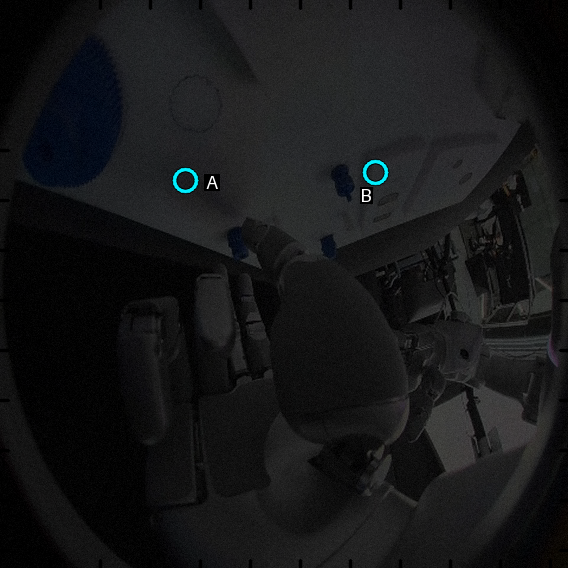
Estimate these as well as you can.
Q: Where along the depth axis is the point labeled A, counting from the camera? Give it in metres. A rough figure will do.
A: Approx. 0.08 m
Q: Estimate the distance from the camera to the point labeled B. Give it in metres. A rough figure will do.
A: Approx. 0.09 m
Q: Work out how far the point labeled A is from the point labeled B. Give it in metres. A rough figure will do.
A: Approx. 0.13 m
